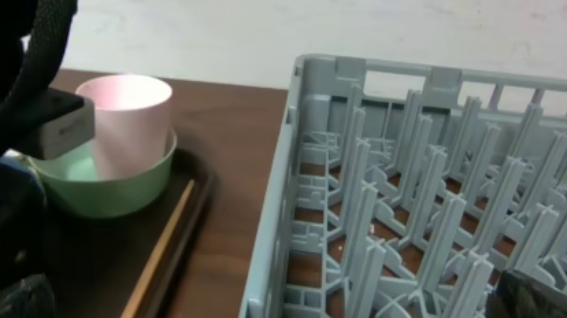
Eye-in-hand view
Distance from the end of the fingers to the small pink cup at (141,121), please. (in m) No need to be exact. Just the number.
0.27
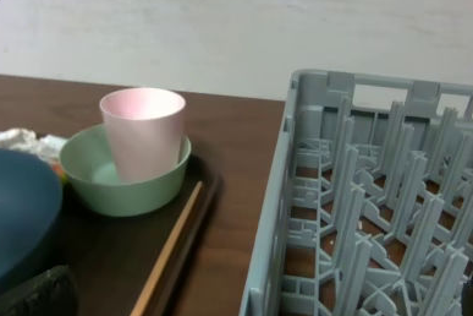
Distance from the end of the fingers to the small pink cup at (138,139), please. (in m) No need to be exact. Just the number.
0.27
